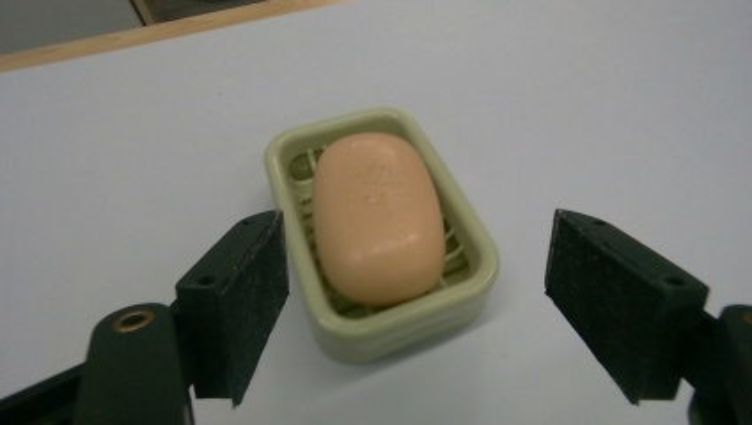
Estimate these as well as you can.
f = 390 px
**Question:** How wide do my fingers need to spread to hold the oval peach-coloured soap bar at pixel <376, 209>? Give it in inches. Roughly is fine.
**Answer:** That'd be about 2 in.

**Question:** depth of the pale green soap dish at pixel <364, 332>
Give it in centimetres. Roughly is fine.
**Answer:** 15 cm.

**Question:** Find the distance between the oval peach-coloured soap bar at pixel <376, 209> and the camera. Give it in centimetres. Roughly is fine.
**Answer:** 16 cm from the camera.

